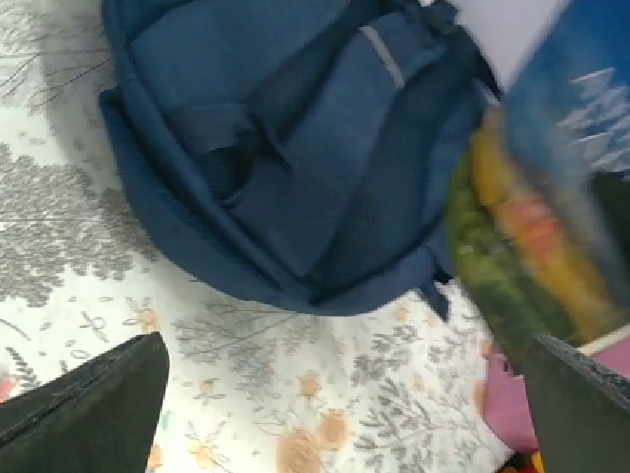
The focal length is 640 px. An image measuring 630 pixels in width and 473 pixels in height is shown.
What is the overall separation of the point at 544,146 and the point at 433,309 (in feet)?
1.018

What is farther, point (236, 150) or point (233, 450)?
point (233, 450)

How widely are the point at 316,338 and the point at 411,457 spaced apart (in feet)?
0.447

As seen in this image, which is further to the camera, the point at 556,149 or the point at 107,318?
the point at 107,318

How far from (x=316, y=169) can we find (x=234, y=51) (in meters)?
0.088

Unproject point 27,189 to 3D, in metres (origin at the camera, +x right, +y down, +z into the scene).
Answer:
(-0.157, -0.026, 0.358)

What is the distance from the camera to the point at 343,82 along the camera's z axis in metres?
0.470

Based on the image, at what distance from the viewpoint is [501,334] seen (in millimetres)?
383

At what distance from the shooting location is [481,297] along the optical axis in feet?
1.265

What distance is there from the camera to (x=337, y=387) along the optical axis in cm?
48.2

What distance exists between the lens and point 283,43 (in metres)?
0.437

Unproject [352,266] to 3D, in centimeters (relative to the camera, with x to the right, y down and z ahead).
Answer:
(2.6, 2.0, 43.2)

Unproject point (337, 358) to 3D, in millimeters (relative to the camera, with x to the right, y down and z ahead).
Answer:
(18, 95, 491)

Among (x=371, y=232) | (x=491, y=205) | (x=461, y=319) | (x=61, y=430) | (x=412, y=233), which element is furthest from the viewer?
(x=461, y=319)

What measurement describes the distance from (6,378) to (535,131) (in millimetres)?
292

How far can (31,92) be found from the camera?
0.379 m

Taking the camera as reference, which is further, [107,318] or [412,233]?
[412,233]

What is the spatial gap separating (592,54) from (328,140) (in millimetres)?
190

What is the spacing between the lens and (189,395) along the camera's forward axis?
39.0 centimetres

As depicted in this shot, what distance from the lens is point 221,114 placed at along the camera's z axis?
36.2cm

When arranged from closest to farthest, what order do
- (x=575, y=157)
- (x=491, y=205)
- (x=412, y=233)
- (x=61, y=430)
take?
(x=61, y=430) < (x=575, y=157) < (x=491, y=205) < (x=412, y=233)

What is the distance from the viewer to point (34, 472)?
0.291 feet

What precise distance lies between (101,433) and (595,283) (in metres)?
0.274
